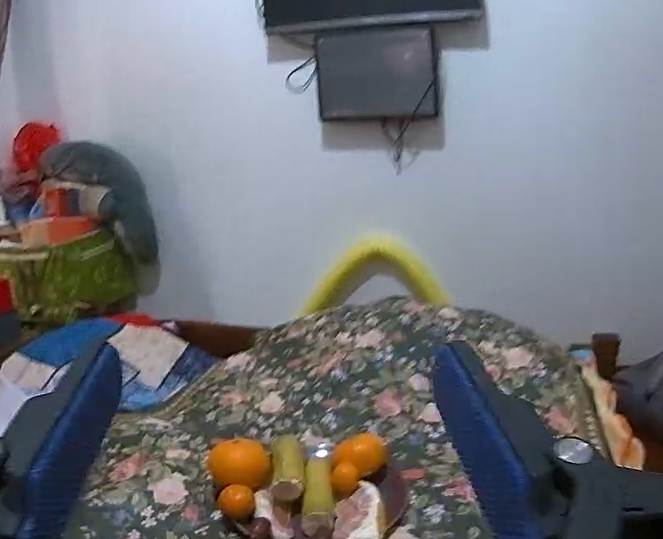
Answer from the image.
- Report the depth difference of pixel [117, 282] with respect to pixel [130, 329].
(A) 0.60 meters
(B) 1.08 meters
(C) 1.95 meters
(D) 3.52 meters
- A
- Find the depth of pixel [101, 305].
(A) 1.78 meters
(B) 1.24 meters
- A
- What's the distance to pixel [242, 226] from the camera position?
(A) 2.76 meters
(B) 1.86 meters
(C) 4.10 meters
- B
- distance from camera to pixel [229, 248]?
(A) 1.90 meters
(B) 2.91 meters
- A
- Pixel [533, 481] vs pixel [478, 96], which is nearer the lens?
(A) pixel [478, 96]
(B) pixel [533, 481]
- B
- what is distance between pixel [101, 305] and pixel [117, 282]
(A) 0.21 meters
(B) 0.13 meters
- B
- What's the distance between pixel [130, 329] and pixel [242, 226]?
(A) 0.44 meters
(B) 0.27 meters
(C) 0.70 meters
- C
